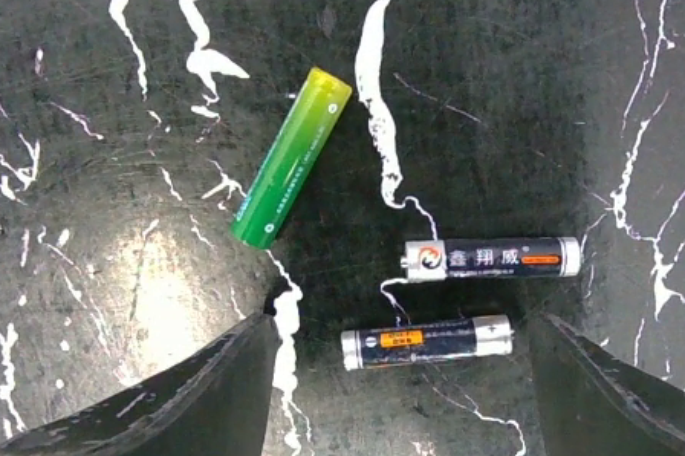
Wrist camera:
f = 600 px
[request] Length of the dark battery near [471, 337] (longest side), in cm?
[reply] That's around 4.2 cm.
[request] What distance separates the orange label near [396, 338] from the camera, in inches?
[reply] About 5.8 in.
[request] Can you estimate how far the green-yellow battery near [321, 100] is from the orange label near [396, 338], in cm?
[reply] approx 5.9 cm
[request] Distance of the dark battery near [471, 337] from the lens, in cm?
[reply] The camera is 14.8 cm from the dark battery near [471, 337].
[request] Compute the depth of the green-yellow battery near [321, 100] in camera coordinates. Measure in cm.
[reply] The camera is 13.2 cm from the green-yellow battery near [321, 100].
